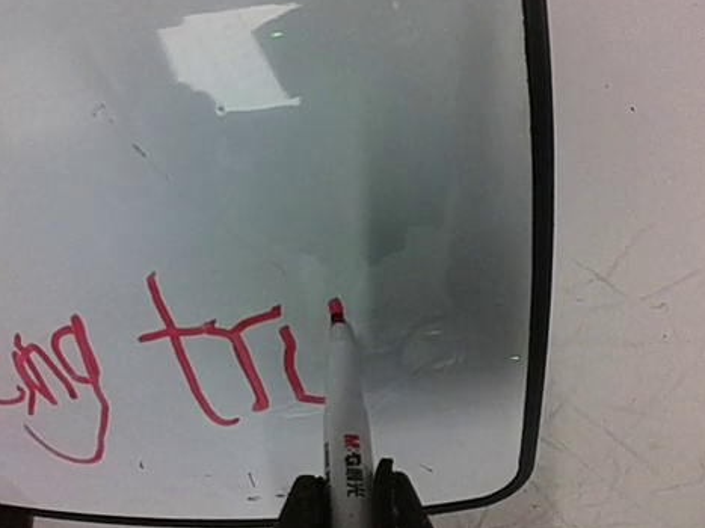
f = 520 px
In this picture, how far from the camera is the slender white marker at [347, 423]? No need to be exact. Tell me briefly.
0.11m.
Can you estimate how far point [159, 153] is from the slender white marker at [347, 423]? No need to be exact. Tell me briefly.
Looks like 0.08m.
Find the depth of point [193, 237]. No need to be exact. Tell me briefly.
About 0.13m.
